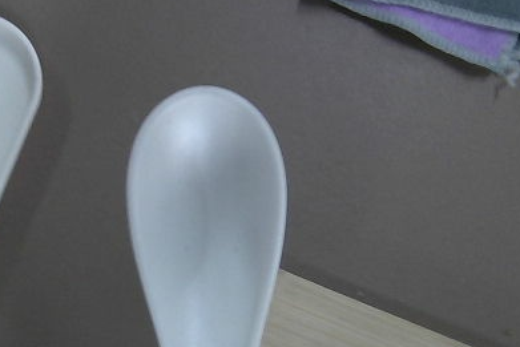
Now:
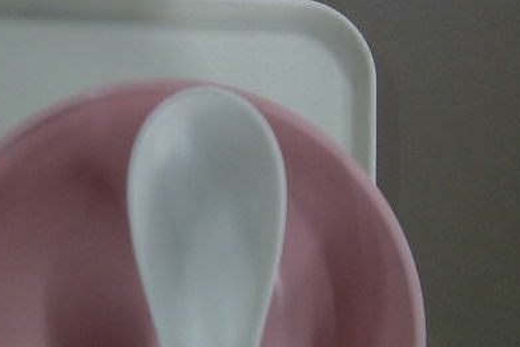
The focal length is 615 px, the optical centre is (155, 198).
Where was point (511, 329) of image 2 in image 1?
out of view
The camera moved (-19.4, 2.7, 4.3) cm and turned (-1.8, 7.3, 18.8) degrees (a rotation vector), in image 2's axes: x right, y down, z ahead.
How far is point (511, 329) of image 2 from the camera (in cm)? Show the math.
In image 1: out of view, so can't triangulate
Estimated depth ≈ 27.5 cm
